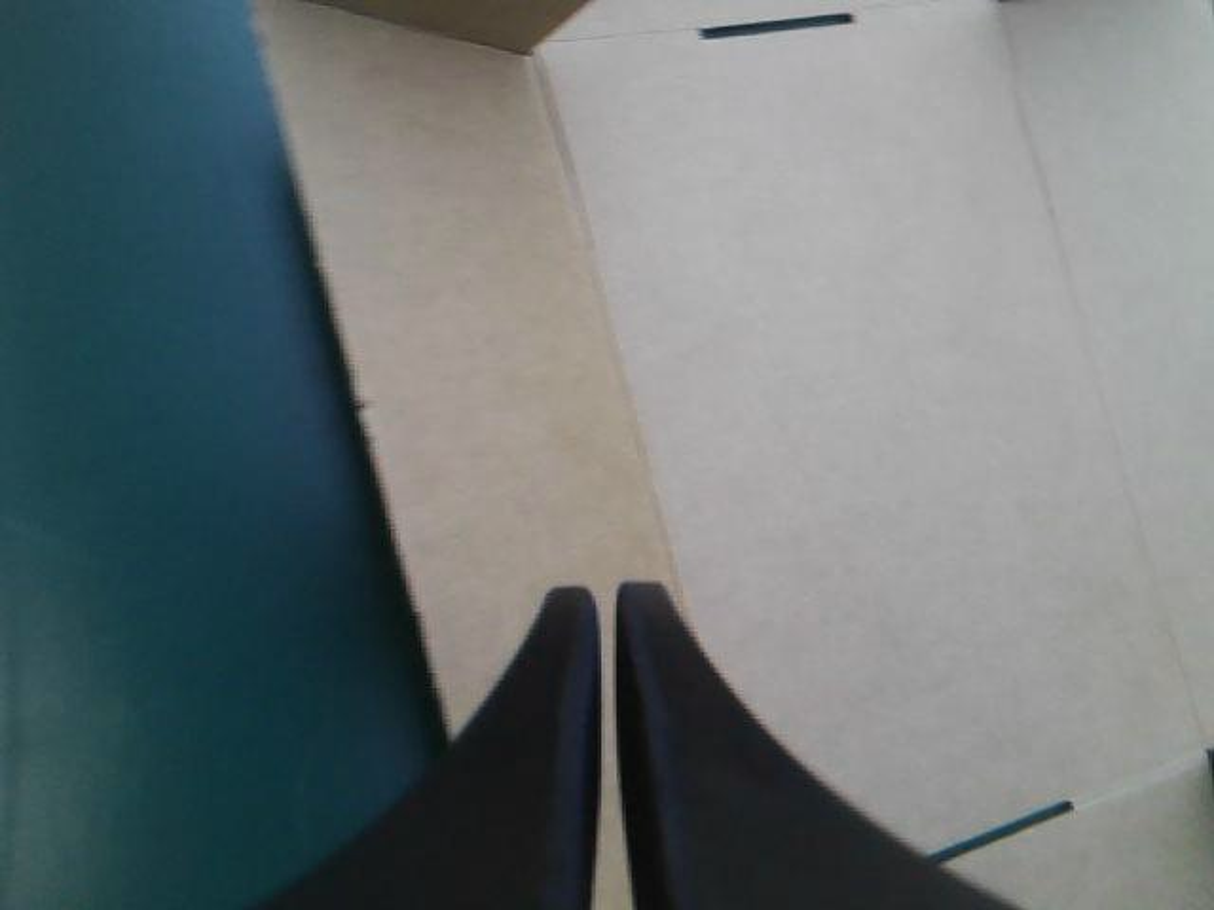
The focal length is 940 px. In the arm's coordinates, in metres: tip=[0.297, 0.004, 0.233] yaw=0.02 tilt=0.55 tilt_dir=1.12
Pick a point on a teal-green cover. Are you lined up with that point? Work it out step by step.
Teal-green cover: pixel (217, 696)
Going straight down, the gripper lands at: (478, 593)
Offset right in the image ≈ -0.065 m
Offset up in the image ≈ -0.028 m
Image right, in the arm's axes = (cos(yaw), sin(yaw)) = (cos(0.02), sin(0.02)) = (1.000, 0.020)
Image up, in the arm's axes = (-sin(yaw), cos(yaw)) = (-0.020, 1.000)
Move = offset right × image right + offset up × image up = -0.065 × (1.000, 0.020) + (-0.028) × (-0.020, 1.000) = (-0.064, -0.029) m
Goal = tip + move = (0.297, 0.004) + (-0.064, -0.029) = (0.233, -0.025) m
Length of the move = √((-0.064)² + (-0.029)²) = 0.070 m
Lined up (within 0.02 m)? 0.070 ≥ 0.02, so no
